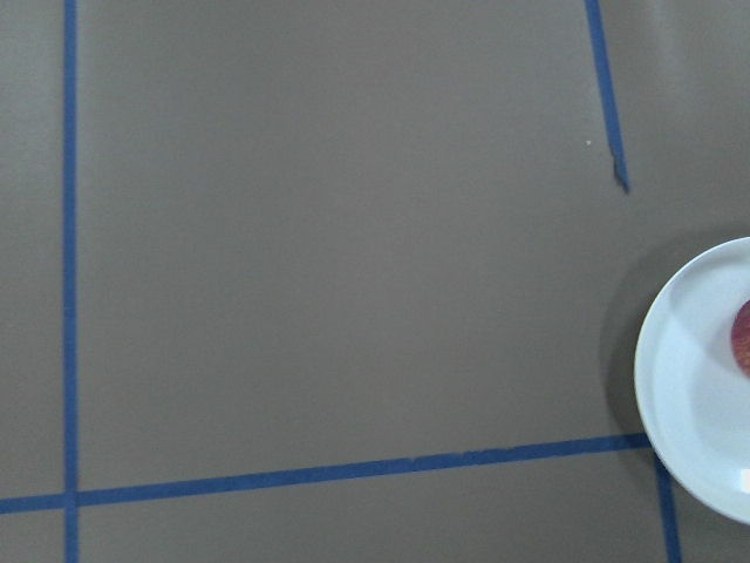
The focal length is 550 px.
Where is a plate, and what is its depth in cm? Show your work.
Position in the image: (691, 384)
Endpoints: (692, 260), (692, 493)
Size in pixels = 493 - 260 = 233 px
Actual size ~ 15.3 cm
Distance from the camera = focal length * actual size / size in pixels = 550 * 15.3 / 233 = 36.1 cm
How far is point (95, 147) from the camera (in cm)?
40.8
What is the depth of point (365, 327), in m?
0.387
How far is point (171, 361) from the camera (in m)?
0.386
